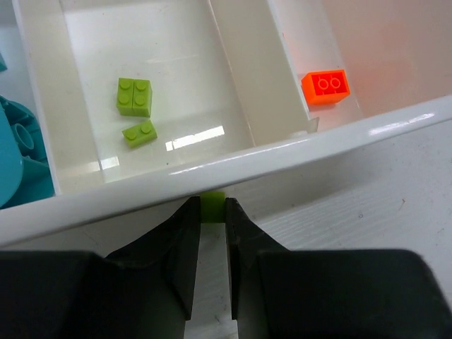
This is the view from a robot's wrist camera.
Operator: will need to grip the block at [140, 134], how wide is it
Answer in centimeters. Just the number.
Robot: 1.0
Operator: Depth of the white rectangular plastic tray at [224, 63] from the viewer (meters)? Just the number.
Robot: 0.166
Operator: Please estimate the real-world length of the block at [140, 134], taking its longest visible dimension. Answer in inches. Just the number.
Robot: 0.6
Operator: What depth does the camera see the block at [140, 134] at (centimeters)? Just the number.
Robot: 14.2
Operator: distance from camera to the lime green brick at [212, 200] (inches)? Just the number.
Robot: 5.7
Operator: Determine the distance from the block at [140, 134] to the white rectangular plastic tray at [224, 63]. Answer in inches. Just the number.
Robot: 2.7
